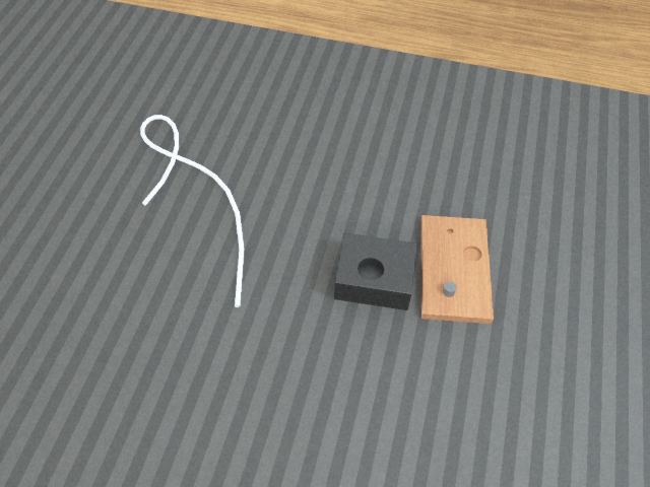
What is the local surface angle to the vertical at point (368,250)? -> 90 deg
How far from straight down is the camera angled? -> 35 deg
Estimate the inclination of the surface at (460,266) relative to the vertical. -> 90 deg
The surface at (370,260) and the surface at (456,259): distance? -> 3 inches
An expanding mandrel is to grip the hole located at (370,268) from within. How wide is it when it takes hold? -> 1 inch
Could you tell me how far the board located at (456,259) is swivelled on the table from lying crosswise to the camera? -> 86 deg
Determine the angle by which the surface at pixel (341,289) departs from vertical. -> 0 deg
